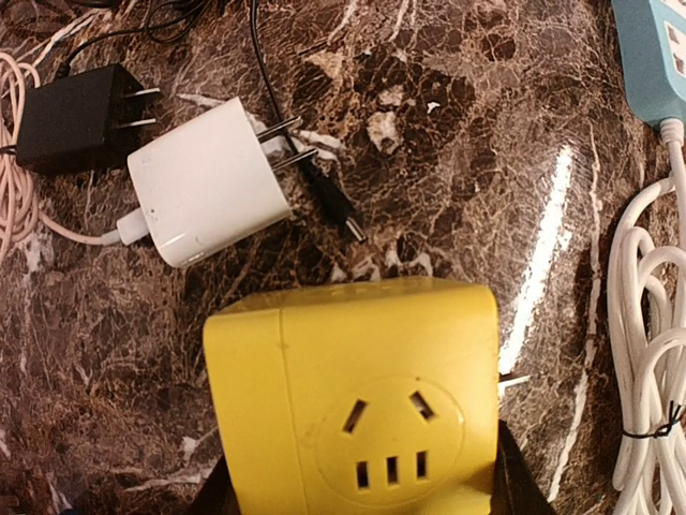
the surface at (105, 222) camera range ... 12.9cm.
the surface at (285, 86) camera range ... 13.1cm.
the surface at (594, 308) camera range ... 12.9cm.
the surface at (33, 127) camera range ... 10.5cm.
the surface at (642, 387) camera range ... 10.2cm.
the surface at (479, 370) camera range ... 6.7cm.
